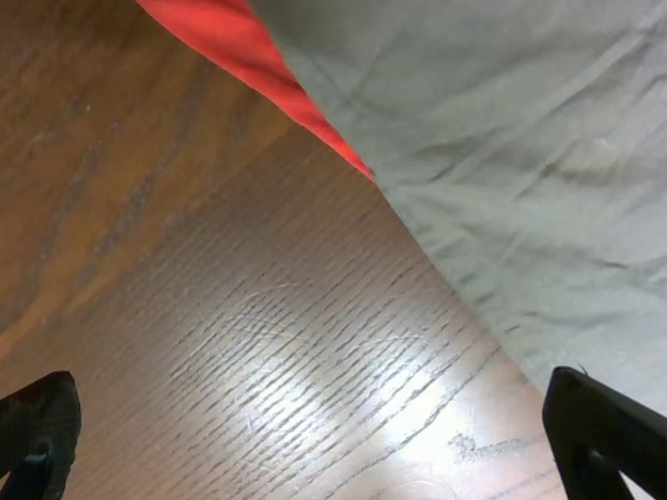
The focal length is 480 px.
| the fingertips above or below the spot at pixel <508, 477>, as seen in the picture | above |
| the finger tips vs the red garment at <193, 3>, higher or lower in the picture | lower |
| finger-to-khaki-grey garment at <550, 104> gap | 6.5 in |
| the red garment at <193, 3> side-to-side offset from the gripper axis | 1.8 in left |
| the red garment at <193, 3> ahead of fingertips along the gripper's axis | 5.2 in |
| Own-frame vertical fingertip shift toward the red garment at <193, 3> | up |
